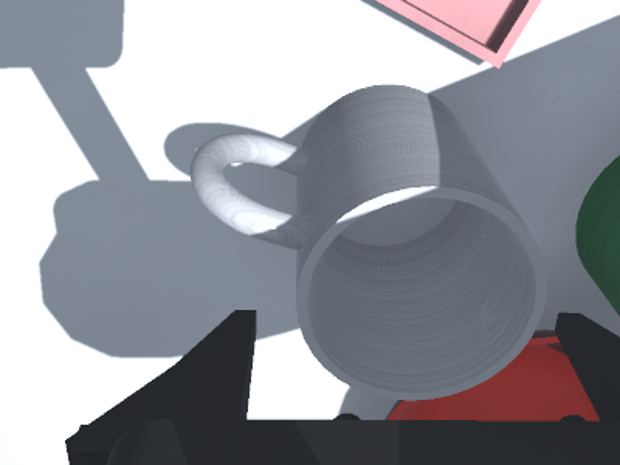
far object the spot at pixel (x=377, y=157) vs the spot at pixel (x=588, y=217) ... the spot at pixel (x=588, y=217)
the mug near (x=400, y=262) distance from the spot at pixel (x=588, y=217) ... 77 millimetres
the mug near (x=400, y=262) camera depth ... 275 millimetres
